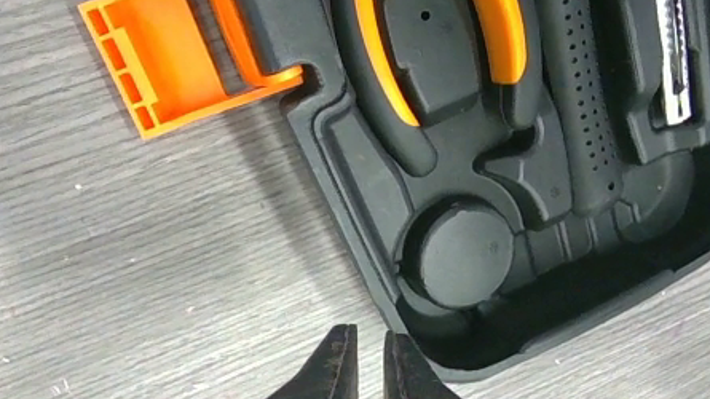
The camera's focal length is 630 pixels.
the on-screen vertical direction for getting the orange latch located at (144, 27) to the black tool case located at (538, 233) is down
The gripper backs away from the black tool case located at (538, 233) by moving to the left.
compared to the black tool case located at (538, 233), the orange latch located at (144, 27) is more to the left in this shot.
